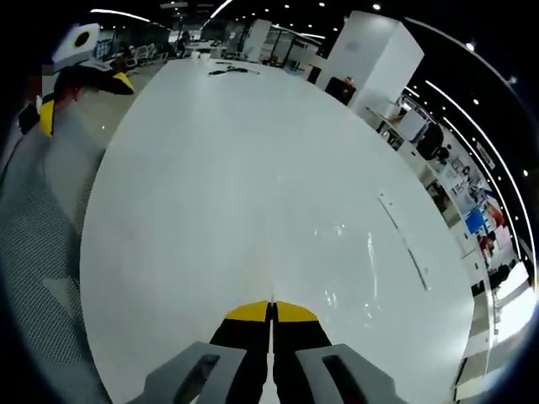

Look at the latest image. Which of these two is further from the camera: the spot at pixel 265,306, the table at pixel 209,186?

The table at pixel 209,186.

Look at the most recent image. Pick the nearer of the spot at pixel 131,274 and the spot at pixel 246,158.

The spot at pixel 131,274.

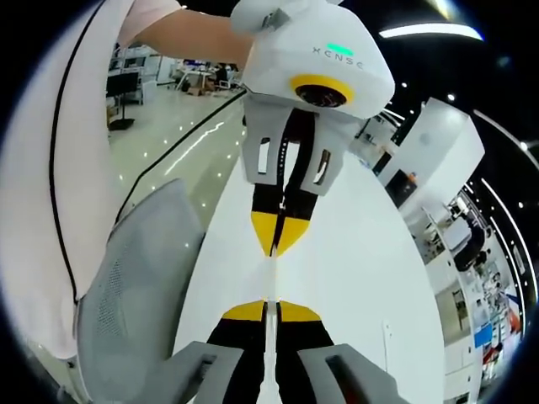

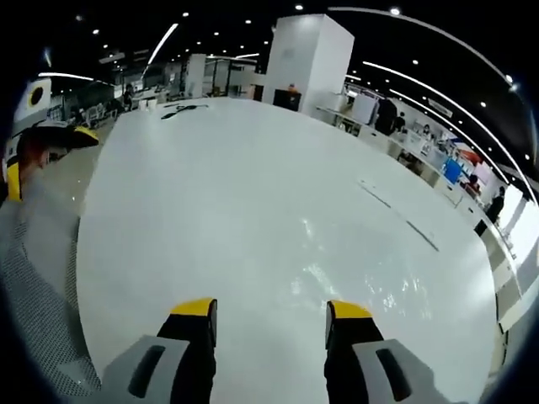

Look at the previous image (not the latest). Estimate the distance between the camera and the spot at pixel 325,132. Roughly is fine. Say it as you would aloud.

Eleven centimetres.

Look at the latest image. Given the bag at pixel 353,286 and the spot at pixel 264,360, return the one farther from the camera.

The bag at pixel 353,286.

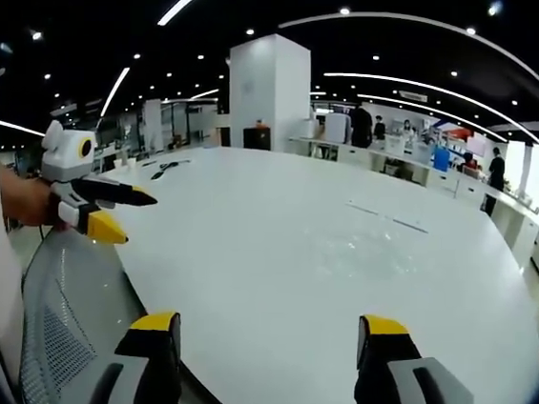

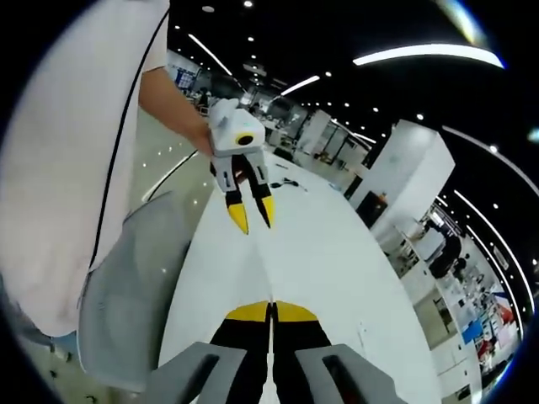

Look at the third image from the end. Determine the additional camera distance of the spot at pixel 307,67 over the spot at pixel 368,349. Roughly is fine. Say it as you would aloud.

One hundred eighty-four centimetres.

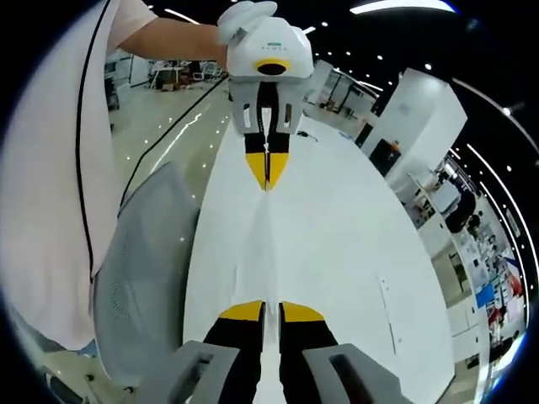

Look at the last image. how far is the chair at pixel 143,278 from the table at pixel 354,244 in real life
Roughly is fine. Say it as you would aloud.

Sixty centimetres.

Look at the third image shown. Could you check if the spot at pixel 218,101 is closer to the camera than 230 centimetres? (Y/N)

Y.

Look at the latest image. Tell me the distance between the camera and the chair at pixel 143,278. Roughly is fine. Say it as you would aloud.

Twenty-four centimetres.

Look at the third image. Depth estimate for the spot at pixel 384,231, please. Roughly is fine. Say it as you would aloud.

Twenty-eight centimetres.

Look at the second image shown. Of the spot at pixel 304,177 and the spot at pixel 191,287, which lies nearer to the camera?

The spot at pixel 304,177.

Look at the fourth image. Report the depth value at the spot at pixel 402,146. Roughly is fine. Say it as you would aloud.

One hundred ninety-two centimetres.

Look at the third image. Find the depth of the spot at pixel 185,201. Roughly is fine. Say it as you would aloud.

Twenty-five centimetres.

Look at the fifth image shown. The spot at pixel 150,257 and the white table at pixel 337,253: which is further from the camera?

The white table at pixel 337,253.

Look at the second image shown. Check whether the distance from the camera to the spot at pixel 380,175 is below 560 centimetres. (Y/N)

Y.

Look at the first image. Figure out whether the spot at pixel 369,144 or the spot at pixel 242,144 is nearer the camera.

The spot at pixel 242,144.

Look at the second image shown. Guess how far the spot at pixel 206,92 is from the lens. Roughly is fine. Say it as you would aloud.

Four hundred twenty centimetres.

